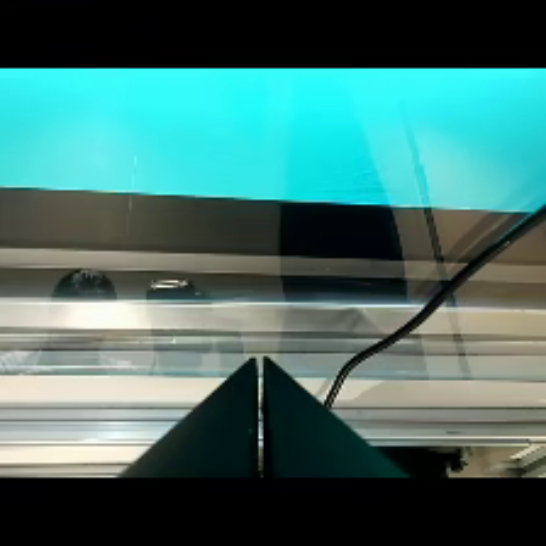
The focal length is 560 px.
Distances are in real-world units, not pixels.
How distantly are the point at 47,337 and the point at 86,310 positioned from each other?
4.0 cm

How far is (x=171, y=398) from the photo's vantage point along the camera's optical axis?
17.38 inches

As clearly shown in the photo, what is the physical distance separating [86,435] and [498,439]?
0.346 meters

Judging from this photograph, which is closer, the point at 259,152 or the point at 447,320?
the point at 259,152

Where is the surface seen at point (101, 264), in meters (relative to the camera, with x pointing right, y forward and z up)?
(-0.093, 0.383, 0.027)

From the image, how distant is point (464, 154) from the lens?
0.261 meters

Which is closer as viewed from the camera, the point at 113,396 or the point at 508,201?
the point at 508,201

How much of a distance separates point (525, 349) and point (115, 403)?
316 millimetres

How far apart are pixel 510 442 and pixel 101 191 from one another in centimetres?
39.8

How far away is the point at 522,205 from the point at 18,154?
0.874ft

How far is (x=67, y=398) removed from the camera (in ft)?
1.459

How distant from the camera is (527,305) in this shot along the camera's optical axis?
396 millimetres

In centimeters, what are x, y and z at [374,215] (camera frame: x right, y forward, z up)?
(7.9, 32.1, 5.0)

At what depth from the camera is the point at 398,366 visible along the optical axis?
0.424m

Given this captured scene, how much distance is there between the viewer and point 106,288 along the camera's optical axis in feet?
1.273

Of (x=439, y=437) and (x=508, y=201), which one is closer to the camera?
(x=508, y=201)

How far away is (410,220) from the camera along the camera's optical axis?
0.331 m

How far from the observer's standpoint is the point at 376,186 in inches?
11.22

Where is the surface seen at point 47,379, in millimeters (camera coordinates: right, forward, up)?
(-144, 424, -57)

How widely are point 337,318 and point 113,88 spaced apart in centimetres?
23.9

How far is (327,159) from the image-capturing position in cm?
26.1
